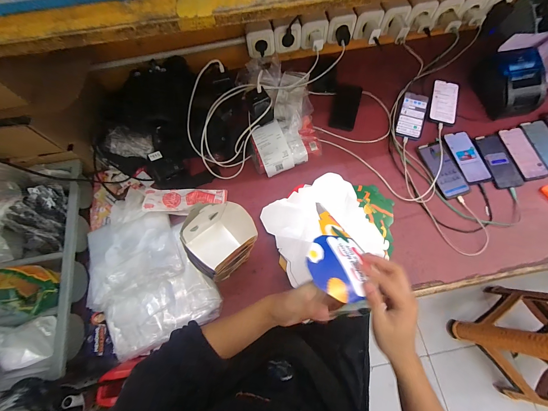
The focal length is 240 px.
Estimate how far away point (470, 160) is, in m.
0.688
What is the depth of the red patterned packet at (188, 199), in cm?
63.5
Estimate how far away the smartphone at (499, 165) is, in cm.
68.6
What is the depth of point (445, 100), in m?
0.754
